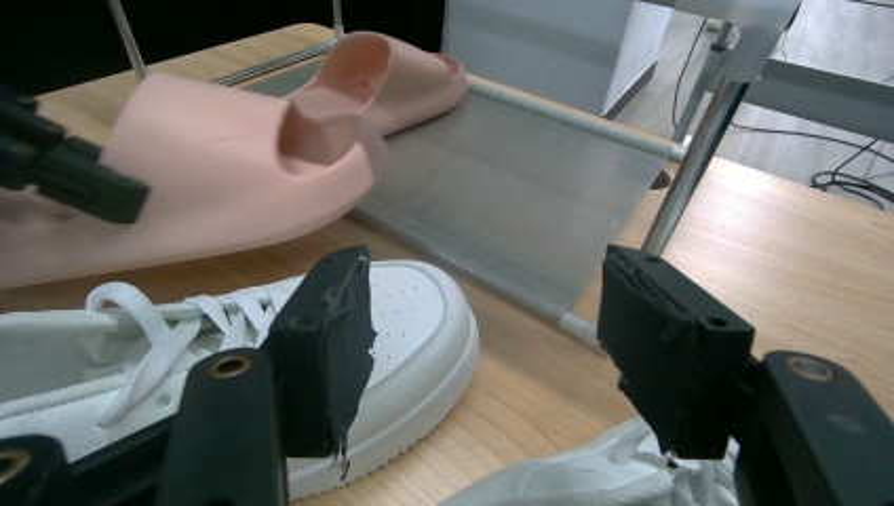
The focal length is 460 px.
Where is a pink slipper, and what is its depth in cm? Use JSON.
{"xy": [393, 83], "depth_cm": 41.2}
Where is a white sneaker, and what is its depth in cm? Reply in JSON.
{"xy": [83, 395], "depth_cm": 13.4}
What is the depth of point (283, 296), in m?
0.201
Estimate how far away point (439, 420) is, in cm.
22.7
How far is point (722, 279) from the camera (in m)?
0.325
